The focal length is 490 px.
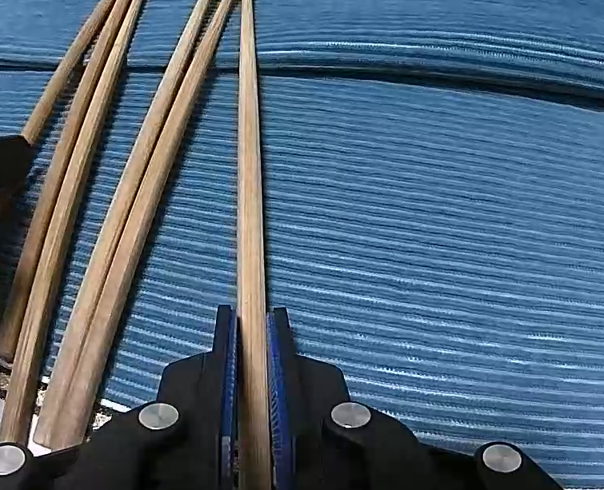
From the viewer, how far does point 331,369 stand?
0.095 m

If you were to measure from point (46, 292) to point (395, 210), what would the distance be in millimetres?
111

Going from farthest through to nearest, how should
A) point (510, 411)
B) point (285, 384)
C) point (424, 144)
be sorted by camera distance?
point (424, 144), point (510, 411), point (285, 384)

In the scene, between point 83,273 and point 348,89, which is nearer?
point 83,273

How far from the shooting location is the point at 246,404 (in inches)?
4.43

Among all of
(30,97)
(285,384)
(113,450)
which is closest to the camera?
(113,450)

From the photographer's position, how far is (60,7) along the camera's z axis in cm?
22.8

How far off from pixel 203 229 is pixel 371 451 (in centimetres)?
9.9

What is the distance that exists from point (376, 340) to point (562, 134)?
0.370ft

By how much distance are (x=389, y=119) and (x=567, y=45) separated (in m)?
0.087

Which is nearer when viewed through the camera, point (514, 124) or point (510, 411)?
point (510, 411)

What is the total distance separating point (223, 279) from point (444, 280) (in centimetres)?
6.4

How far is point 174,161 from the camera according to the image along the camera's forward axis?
0.549 ft

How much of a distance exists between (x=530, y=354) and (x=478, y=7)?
0.163 m

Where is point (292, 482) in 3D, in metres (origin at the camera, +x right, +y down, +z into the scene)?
(-0.001, 0.036, 0.068)

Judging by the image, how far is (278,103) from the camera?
0.183 m

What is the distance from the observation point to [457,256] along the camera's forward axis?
5.65 inches

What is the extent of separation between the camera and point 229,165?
6.55 inches

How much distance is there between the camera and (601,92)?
0.568 feet

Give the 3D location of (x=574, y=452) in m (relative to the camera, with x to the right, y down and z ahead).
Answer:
(0.073, 0.056, 0.109)

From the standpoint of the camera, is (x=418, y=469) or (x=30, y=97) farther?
(x=30, y=97)

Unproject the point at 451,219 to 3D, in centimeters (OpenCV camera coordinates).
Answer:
(4.7, -0.7, 15.1)

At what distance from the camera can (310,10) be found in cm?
20.6
